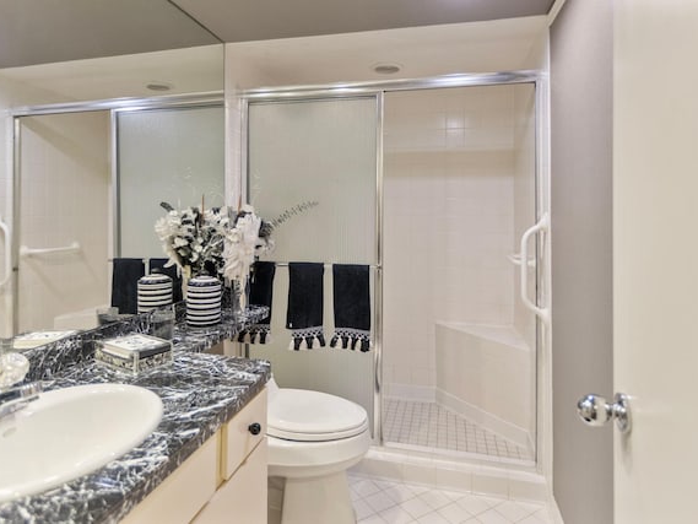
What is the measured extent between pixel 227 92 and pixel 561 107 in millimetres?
1620

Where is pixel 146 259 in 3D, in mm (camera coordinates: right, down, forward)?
(-810, -10, 1712)

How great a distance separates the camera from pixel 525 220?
2666 millimetres

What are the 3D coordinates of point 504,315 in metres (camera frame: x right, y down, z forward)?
(1.11, 0.39, 3.12)

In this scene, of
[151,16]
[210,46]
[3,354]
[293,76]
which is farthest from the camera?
[293,76]

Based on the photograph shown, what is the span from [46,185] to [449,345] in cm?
262

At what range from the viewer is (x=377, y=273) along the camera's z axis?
2307 millimetres

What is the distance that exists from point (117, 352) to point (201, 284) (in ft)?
1.84

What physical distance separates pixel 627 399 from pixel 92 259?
1517 mm

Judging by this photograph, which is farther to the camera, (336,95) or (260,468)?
(336,95)

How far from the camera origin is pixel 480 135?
3140 mm

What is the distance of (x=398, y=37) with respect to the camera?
86.2 inches

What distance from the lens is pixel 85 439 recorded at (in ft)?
3.34

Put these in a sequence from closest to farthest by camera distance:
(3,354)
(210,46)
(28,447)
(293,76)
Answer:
(28,447)
(3,354)
(210,46)
(293,76)

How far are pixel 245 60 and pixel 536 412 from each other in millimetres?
2469

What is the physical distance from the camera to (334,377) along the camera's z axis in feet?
7.97

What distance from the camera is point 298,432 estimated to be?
176 cm

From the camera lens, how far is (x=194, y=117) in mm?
2022

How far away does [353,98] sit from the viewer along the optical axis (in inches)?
89.9

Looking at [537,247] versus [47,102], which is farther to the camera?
[537,247]

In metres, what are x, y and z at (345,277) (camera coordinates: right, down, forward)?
(-0.02, 0.09, 2.32)

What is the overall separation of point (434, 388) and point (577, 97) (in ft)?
7.40

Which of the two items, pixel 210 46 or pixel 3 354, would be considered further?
pixel 210 46
